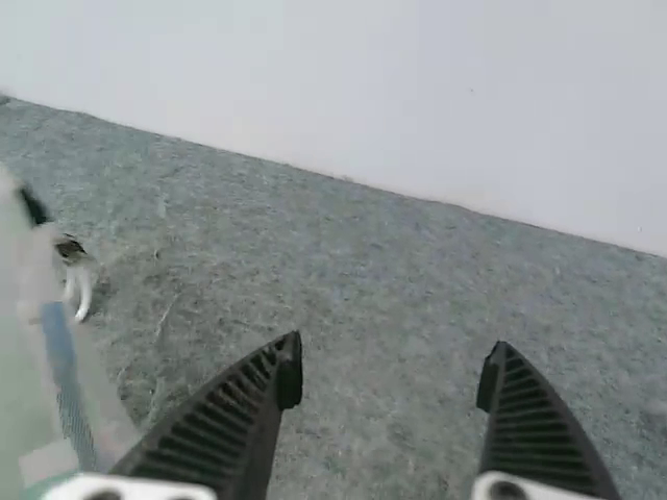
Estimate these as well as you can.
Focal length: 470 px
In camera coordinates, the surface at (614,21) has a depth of 361 mm.
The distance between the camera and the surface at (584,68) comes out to 387 mm.
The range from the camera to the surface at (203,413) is 94 mm.
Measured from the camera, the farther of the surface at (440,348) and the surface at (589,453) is the surface at (440,348).
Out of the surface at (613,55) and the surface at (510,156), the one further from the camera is the surface at (510,156).
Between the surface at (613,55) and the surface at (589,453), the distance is 391 mm.
